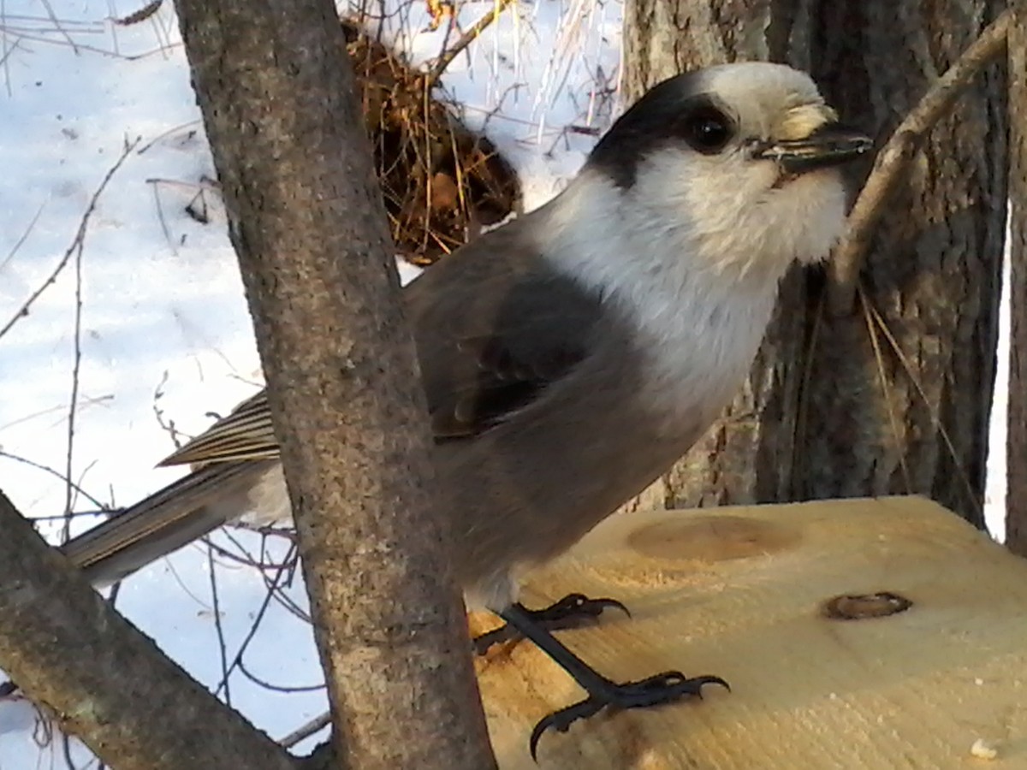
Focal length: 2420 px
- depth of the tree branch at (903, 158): 76 cm
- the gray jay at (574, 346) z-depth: 70 cm
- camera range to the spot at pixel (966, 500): 88 cm
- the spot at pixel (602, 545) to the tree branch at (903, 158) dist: 16 cm
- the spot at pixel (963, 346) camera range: 85 cm
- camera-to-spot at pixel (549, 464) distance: 69 cm
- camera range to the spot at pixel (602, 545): 74 cm
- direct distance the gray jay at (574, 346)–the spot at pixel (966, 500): 23 cm
